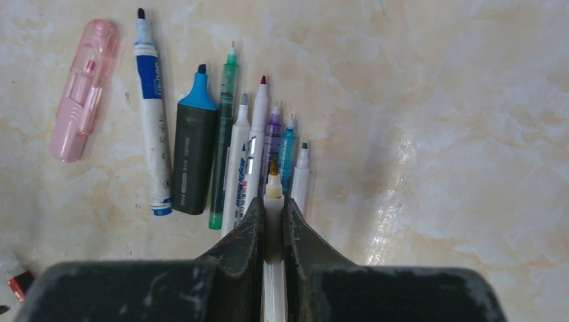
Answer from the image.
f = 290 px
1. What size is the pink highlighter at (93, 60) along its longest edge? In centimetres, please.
It's about 11 centimetres long.
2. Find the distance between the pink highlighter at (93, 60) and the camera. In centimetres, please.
I'd estimate 20 centimetres.
